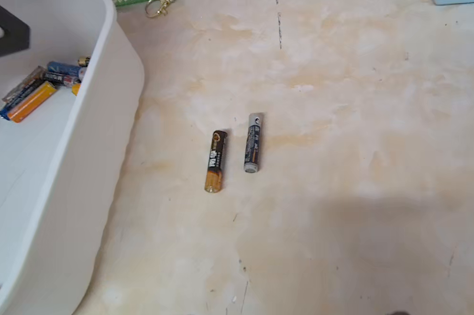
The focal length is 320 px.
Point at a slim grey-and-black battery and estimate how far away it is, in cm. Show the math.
Pixel: (252, 149)
Edge pixels: (250, 172), (256, 113)
Size in the image = √((256 - 250)² + (172 - 113)²) = 59 px
Real size ≈ 4.4 cm
Distance from the camera = focal length × real size / size in the image = 320 × 4.4 / 59 = 23.9 cm
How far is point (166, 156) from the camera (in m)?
0.249
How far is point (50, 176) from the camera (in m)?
0.177
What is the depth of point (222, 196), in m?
0.226
